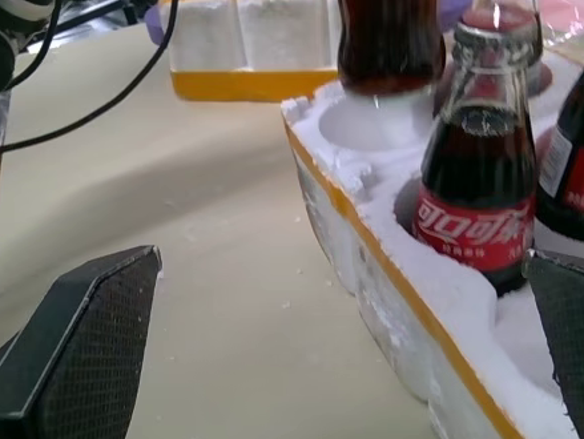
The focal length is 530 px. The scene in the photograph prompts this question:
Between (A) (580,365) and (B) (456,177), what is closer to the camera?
(A) (580,365)

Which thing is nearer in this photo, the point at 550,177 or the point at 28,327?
the point at 28,327

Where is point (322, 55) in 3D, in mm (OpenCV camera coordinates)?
(28, -150, 485)

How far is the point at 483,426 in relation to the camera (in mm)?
189

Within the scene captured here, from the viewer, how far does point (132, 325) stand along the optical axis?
0.277ft

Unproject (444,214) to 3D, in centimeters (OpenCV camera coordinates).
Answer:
(6.4, -0.2, 22.4)

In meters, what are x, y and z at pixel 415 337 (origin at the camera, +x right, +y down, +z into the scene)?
(0.055, 0.052, 0.235)

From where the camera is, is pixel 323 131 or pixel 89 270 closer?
pixel 89 270

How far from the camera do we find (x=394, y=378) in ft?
0.963

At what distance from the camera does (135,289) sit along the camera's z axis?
0.087m

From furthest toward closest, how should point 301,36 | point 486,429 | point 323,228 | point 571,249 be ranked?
1. point 301,36
2. point 323,228
3. point 571,249
4. point 486,429

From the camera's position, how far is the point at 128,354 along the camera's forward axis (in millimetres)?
82

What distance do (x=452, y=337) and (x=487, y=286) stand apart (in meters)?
0.029

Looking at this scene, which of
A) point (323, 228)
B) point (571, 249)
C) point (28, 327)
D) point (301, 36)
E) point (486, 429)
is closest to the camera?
point (28, 327)

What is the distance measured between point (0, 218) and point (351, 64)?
360 millimetres

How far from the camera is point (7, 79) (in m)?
0.336

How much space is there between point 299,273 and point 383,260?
0.135 metres

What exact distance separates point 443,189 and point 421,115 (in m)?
0.090

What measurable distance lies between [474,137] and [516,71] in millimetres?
28

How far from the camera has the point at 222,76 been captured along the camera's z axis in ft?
1.748

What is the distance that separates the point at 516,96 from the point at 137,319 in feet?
0.560

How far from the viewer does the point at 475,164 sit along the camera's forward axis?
210 mm

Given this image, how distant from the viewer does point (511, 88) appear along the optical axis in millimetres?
199
